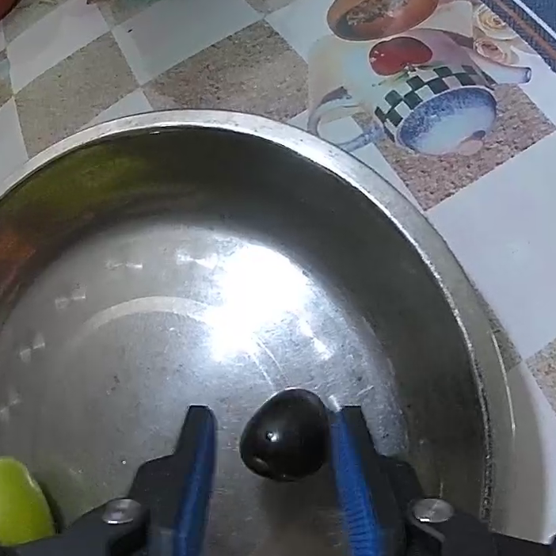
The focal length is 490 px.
From the camera's point of view, which is nearer: the green fruit @ (x=5, y=500) or the small dark round fruit @ (x=287, y=432)? Use a full sentence.
Answer: In the comparison between the green fruit @ (x=5, y=500) and the small dark round fruit @ (x=287, y=432), the closer to the camera is the small dark round fruit.
Can I get the width of the small dark round fruit @ (x=287, y=432)? Use a full sentence.
Answer: The small dark round fruit @ (x=287, y=432) has a width of 2.1cm.
What's the distance from my viewpoint to the steel bowl? Use a full sentence.
Answer: The photo places the steel bowl at a depth of 17.9cm.
